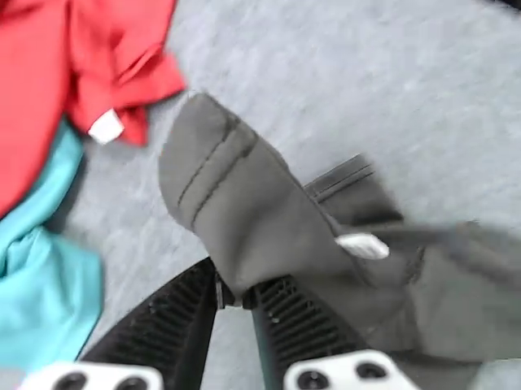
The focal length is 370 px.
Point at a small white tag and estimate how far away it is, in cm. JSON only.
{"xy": [107, 127], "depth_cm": 25.4}
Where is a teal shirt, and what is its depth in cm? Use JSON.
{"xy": [51, 282], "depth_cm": 23.6}
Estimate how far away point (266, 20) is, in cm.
31.1
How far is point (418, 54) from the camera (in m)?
0.326
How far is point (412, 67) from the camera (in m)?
0.324
